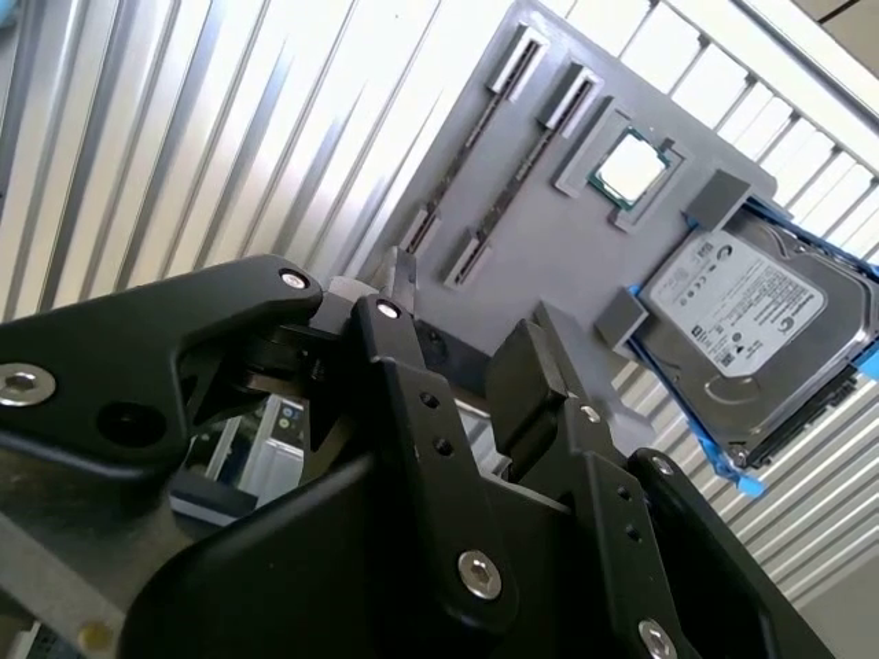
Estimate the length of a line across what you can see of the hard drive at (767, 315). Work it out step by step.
Physical size ≈ 10.2 cm
Opposite edges: (677, 394), (834, 257)
Size in pixels = √((834 − 677)² + (394 − 257)²) = 208 px
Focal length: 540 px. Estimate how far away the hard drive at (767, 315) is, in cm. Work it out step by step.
Depth = focal length × physical size / size in pixels = 540 × 10.2 / 208 = 26.5 cm
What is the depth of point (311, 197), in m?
0.336
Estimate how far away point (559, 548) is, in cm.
8.3
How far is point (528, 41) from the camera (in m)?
0.276
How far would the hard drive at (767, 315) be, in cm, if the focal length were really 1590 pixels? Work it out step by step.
Depth = focal length × physical size / size in pixels = 1590 × 10.2 / 208 = 78.0 cm
